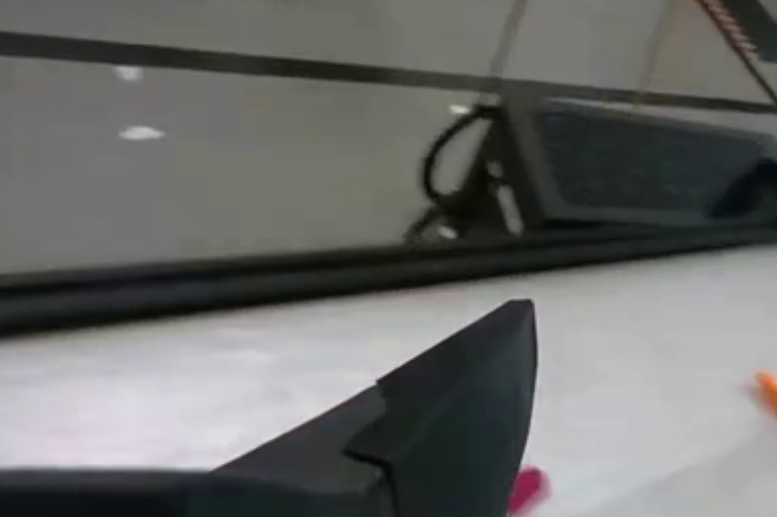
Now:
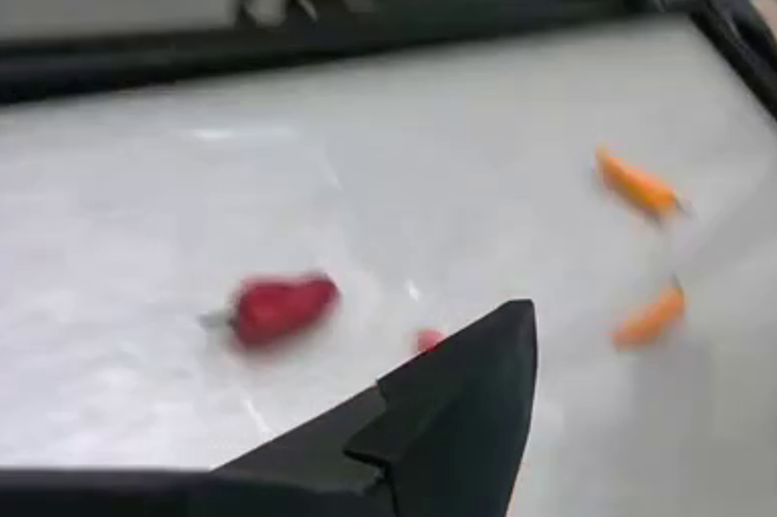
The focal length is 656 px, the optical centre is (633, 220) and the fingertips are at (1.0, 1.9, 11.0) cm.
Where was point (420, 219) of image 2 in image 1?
[603, 425]
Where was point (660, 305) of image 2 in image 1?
out of view
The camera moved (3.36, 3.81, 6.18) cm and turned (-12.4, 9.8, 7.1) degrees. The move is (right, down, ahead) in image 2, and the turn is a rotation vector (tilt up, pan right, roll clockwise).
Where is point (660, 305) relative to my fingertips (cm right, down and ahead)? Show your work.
Match in image 1: out of view, so can't triangulate
Estimated depth ≈ 35.6 cm
Right of the camera = (x - centre x) · depth / focal length = (660 - 633) · 35.6 / 656 = 1.5 cm
Down from the camera = (y - centre y) · depth / focal length = (305 - 220) · 35.6 / 656 = 4.6 cm
From the fingertips = (right, down, depth) - fingertips = (1.5, 4.6, 35.6) - (1.0, 1.9, 11.0) = (0.5, 2.7, 24.6) cm
Between the fingers? no
